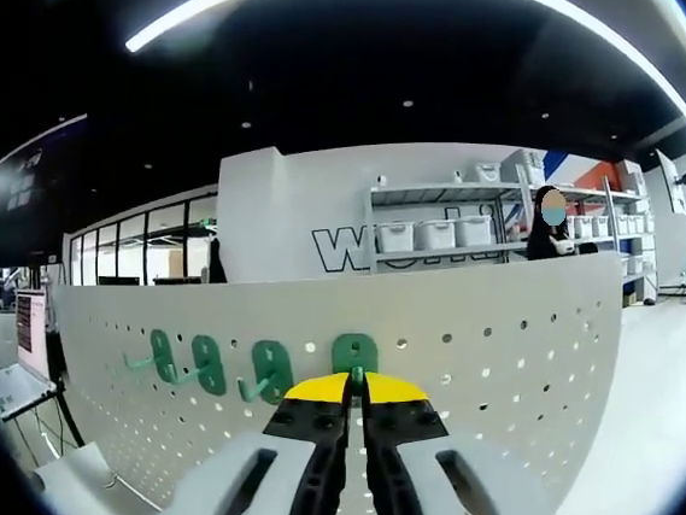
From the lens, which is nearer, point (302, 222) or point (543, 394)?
point (543, 394)

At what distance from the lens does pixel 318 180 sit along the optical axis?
8.878ft

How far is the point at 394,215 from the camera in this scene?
258.0 centimetres

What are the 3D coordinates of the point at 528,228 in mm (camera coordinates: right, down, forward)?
(1683, -260, 1867)

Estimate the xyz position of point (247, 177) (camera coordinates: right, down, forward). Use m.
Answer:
(-1.079, -0.892, 2.643)

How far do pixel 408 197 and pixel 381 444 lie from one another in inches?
94.02

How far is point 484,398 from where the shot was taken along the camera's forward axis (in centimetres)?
12.4

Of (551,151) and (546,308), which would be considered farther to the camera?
(551,151)

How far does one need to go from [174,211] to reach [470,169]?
4.385 m

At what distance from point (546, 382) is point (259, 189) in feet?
9.305

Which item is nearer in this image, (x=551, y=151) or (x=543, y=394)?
(x=543, y=394)

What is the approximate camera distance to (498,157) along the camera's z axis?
2500 mm

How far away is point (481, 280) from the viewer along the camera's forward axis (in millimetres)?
130

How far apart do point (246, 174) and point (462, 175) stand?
7.945 feet

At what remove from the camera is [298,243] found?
2676 mm

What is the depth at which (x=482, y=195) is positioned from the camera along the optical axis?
7.505 feet

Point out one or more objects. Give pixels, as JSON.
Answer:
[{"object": "person", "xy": [549, 229]}, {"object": "stand", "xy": [51, 392]}]

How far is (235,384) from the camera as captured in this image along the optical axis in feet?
0.475
